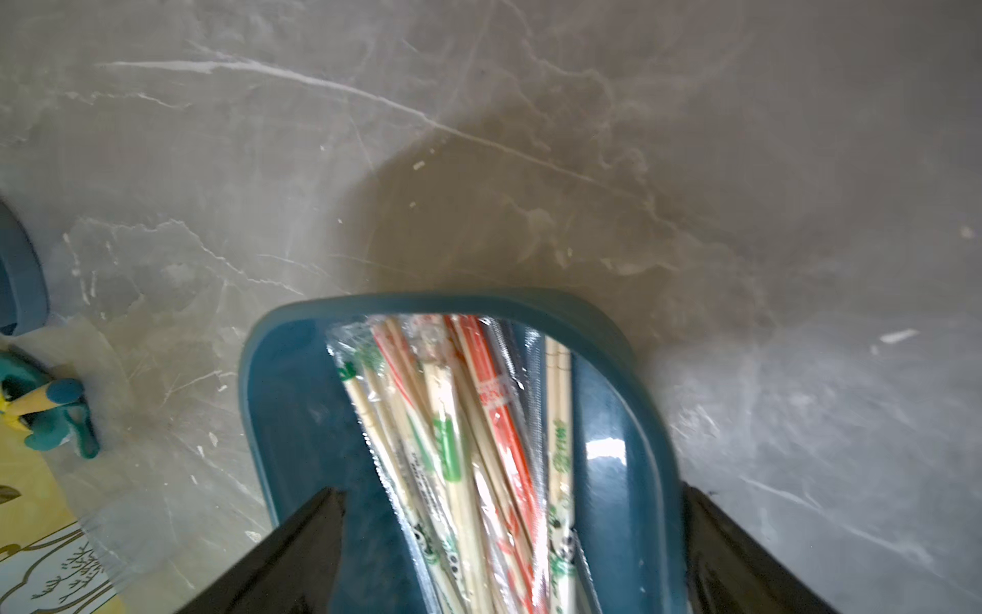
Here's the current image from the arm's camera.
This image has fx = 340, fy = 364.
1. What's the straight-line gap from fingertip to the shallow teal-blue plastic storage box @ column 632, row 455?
Approximately 2.7 inches.
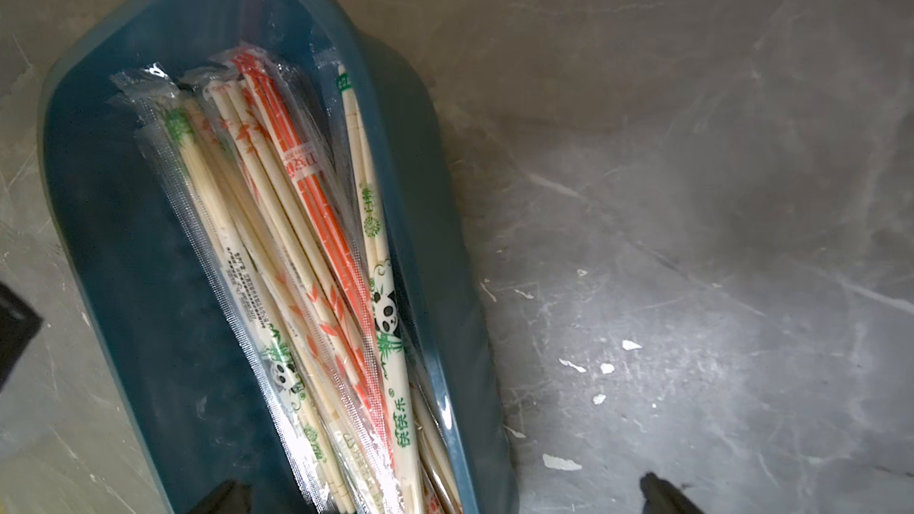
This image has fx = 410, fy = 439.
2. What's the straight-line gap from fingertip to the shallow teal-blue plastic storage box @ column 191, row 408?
Approximately 6.1 inches.
